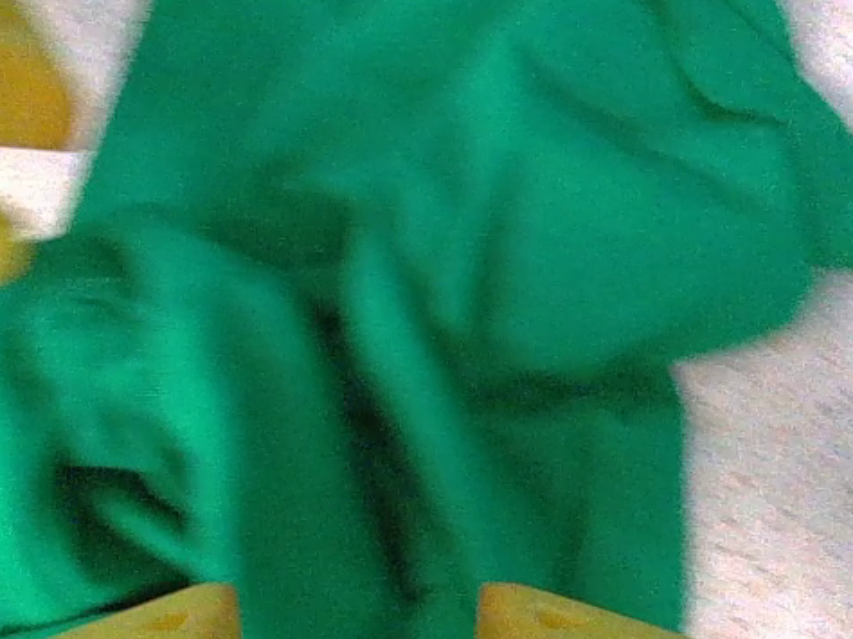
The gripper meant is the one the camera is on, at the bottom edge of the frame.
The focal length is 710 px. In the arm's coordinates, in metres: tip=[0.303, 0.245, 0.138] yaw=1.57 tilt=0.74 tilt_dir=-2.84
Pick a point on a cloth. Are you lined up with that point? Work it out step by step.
Cloth: pixel (438, 179)
Where the gripper would land if it went straight down: (452, 575)
Gap right in the image ≈ 0.004 m
Gap up in the image ≈ 0.102 m
Image right, in the arm's axes = (cos(yaw), sin(yaw)) = (cos(1.57), sin(1.57)) = (0.001, 1.000)
Image up, in the arm's axes = (-sin(yaw), cos(yaw)) = (-1.000, 0.001)
Move = gap right × image right + gap up × image up = 0.004 × (0.001, 1.000) + 0.102 × (-1.000, 0.001) = (-0.102, 0.004) m
Goal = tip + move = (0.303, 0.245) + (-0.102, 0.004) = (0.201, 0.249) m
Distance to move = √((-0.102)² + 0.004²) = 0.102 m
Lined up (within 0.02 m)? 0.102 ≥ 0.02, so no
